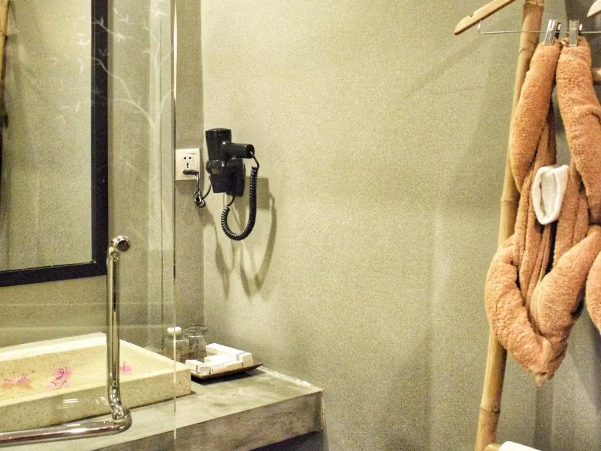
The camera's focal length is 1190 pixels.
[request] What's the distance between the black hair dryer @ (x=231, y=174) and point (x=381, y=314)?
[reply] Approx. 2.0 feet
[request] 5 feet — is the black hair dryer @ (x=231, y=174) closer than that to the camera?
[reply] No
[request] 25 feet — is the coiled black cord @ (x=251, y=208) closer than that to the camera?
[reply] Yes
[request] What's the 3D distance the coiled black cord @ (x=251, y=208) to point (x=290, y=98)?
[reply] Approx. 1.0 feet
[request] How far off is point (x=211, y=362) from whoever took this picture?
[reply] Approx. 10.0 feet
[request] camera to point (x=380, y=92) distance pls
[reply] Approx. 9.2 feet
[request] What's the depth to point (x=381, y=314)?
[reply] Approx. 9.1 feet
